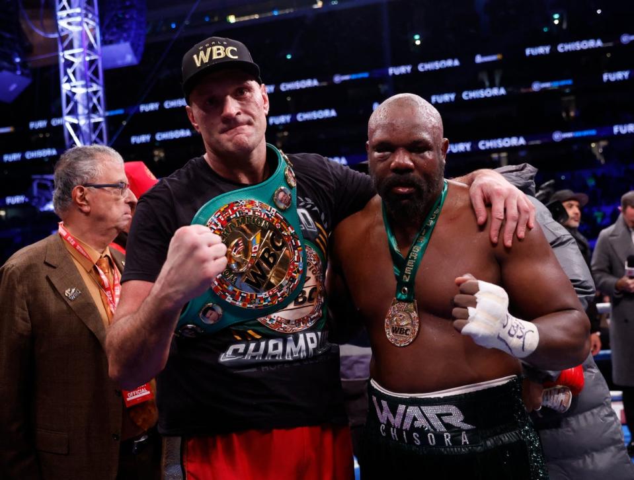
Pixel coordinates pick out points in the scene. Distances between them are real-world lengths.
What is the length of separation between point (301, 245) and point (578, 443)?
3.86 feet

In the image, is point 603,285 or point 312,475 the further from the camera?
point 603,285

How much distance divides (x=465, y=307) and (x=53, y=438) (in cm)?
144

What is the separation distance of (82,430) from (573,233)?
2.73 metres

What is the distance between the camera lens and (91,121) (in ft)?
21.4

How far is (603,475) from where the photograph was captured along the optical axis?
1985 millimetres

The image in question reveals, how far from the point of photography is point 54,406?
2.01 metres

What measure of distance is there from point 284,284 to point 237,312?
13 centimetres

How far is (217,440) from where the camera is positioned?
57.2 inches

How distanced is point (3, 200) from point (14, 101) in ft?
6.44

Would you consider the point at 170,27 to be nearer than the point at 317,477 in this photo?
No

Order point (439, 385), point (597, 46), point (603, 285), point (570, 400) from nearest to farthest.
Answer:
point (439, 385), point (570, 400), point (603, 285), point (597, 46)

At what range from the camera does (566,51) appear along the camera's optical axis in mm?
10523

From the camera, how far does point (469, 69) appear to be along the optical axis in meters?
10.8

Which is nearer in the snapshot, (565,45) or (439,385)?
(439,385)

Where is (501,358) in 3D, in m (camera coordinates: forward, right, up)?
(1.49, 0.44, -0.28)

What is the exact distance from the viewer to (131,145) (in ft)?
40.2

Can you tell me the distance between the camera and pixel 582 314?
142cm

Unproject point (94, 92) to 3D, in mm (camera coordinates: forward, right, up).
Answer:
(10336, -3690, 2436)

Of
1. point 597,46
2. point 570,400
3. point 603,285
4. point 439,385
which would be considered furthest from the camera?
point 597,46

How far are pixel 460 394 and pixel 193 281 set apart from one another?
685mm

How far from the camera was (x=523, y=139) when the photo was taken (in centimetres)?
1081

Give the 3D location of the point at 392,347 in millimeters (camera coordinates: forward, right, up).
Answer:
(1525, 184, -263)
